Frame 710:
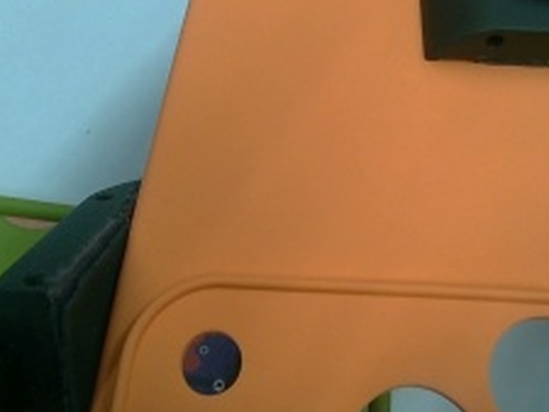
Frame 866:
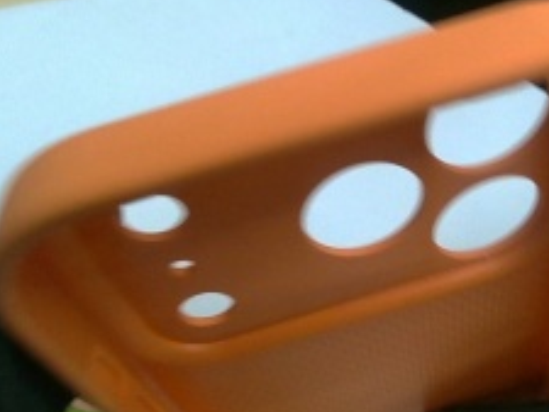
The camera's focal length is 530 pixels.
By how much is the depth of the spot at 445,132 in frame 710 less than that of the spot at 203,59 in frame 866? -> 27.8 centimetres.
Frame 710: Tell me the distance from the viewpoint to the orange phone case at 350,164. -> 7.5 centimetres.
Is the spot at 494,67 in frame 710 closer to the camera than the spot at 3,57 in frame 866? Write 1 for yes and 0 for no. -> 1
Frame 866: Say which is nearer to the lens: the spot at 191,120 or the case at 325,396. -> The spot at 191,120.
